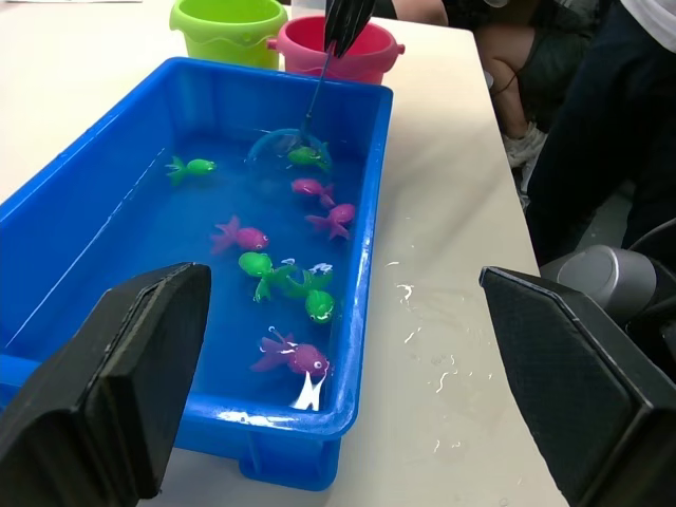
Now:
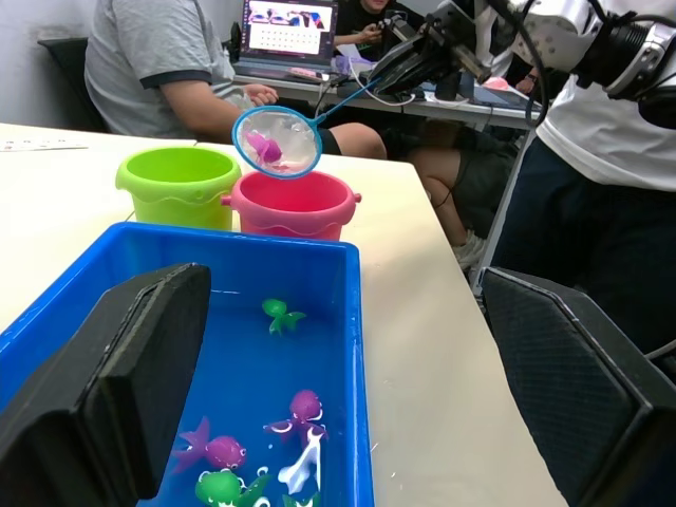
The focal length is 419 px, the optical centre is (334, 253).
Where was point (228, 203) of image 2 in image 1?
[274, 46]
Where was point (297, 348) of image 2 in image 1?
[330, 182]
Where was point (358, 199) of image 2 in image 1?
[401, 50]
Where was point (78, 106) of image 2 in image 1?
out of view
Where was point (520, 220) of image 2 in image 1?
[582, 101]
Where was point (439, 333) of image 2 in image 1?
[466, 186]
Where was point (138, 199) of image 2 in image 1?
[190, 38]
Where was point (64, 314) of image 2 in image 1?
[131, 127]
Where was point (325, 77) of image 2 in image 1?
out of view
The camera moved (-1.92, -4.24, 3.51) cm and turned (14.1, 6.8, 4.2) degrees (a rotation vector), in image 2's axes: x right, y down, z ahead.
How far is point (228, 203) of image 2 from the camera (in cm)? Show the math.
Match in image 1: (274, 46)
Lens distortion: small
With the camera's turn undone = (274, 46) rotated by (-14.1, -6.8, -4.2) degrees = (219, 165)
Disparity in y = 165 − 203 = -38 px
Pixels from centre = 165 − 253 = -88 px
Depth = (focal length × move down − pixels from centre × move ahead) / disparity = (419 × (-4.24) − (-88) × 3.51) / (-38) = (-1776.56 − (-308.88)) / (-38) = -1467.68 / (-38) = 38.6 cm
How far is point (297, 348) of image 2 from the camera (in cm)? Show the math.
Match in image 1: (330, 182)
Lens distortion: small
With the camera's turn undone = (330, 182) rotated by (-14.1, -6.8, -4.2) degrees = (279, 288)
Disparity in y = 288 − 348 = -60 px
Pixels from centre = 288 − 253 = 35 px
Depth = (focal length × move down − pixels from centre × move ahead) / disparity = (419 × (-4.24) − 35 × 3.51) / (-60) = (-1776.56 − 122.85) / (-60) = -1899.41 / (-60) = 31.7 cm
